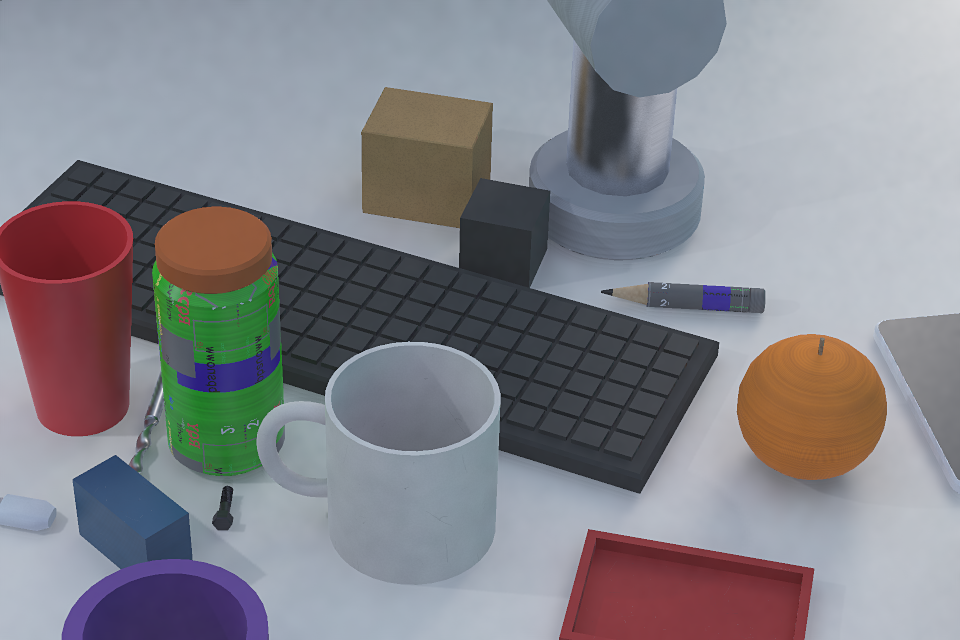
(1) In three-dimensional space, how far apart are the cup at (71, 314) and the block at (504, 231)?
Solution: approx. 279 mm
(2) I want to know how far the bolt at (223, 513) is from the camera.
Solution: approx. 1085 mm
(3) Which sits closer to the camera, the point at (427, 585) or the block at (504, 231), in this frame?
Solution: the point at (427, 585)
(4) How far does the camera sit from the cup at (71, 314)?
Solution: approx. 1081 mm
